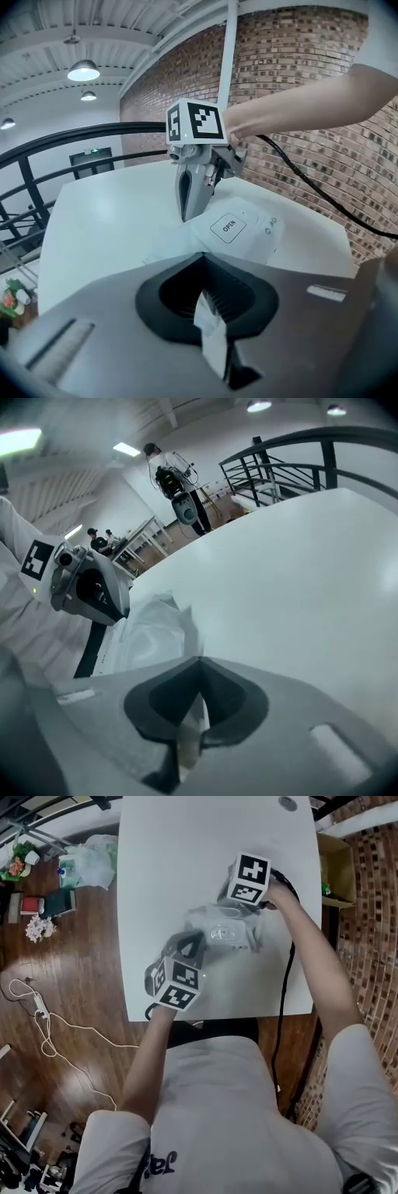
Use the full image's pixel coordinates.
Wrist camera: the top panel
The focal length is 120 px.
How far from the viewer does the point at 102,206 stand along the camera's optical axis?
0.246 metres

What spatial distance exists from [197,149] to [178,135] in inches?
1.23

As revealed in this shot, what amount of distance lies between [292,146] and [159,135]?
84.52 inches

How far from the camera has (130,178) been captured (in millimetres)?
394

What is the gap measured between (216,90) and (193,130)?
139.1 centimetres

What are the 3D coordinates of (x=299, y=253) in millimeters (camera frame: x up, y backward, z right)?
(-103, -165, 183)

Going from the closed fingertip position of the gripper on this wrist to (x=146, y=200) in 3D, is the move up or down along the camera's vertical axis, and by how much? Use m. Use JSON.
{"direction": "up", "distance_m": 0.046}

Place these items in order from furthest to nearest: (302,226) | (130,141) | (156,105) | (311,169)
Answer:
(130,141) → (156,105) → (311,169) → (302,226)

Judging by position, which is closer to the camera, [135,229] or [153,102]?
[135,229]

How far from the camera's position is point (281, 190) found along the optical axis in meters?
0.890

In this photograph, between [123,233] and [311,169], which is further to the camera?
[311,169]

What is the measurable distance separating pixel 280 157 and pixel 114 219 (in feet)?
3.618

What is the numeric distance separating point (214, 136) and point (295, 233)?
0.836ft

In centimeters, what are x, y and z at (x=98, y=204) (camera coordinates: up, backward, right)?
(-1.6, -24.9, -25.3)

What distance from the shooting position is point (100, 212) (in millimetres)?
226

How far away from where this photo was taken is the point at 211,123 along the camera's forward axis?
136 millimetres

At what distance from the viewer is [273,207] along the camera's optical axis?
0.958ft

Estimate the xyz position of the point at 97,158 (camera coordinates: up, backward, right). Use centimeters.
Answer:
(190.8, -443.3, -482.4)

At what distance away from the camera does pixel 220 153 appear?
0.152 metres

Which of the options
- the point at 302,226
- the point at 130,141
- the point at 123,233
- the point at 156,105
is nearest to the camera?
the point at 123,233

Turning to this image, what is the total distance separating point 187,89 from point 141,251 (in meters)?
1.875

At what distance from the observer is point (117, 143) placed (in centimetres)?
469.3

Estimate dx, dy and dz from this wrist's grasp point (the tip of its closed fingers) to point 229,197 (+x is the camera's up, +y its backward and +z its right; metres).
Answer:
(0.057, -0.219, 0.076)

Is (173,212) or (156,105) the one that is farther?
(156,105)

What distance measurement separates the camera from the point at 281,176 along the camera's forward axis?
0.858 meters

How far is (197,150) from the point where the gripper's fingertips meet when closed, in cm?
12.4

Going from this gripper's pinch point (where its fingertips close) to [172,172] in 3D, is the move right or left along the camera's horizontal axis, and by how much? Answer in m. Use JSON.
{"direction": "left", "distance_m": 0.122}
